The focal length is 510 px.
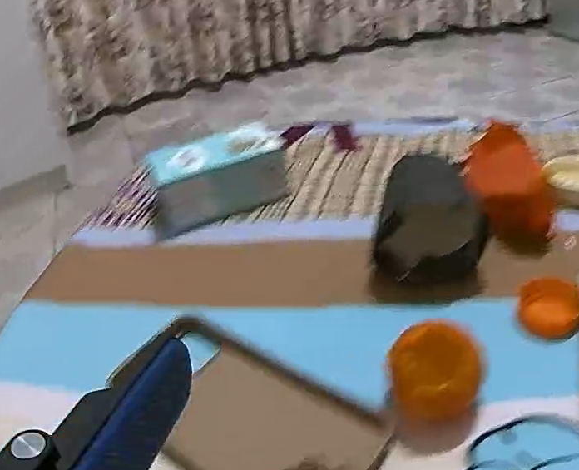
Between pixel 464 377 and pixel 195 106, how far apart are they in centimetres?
210.4

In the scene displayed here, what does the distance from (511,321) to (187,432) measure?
0.621ft

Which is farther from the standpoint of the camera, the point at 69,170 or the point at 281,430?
the point at 69,170

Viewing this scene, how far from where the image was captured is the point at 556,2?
2.46m

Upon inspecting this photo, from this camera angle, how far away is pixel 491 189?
33.7cm

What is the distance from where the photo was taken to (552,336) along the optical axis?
25.6 centimetres

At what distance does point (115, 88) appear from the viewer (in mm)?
2157

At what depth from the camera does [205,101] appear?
2.19 metres

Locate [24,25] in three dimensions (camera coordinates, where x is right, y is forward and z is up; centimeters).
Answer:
(-87.3, 137.7, 62.2)

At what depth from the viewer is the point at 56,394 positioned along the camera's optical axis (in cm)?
27.7

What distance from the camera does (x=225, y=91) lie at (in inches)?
88.87

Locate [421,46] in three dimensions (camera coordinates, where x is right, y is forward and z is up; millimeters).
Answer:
(672, 2514, 996)

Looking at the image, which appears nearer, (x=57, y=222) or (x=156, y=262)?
(x=156, y=262)

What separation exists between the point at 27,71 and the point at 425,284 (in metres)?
1.58

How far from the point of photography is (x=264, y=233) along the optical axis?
391 millimetres

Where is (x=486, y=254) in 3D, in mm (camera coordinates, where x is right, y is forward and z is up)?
(131, 327, -14)

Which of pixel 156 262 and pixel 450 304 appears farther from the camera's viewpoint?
pixel 156 262

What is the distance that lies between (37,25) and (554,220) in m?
2.09

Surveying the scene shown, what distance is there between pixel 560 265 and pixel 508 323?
67 mm

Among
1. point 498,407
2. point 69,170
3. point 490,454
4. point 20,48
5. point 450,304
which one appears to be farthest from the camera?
point 69,170

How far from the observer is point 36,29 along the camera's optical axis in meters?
1.75

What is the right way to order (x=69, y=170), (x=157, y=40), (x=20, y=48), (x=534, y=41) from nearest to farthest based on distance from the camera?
(x=20, y=48)
(x=69, y=170)
(x=157, y=40)
(x=534, y=41)

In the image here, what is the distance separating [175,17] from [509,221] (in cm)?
211.0
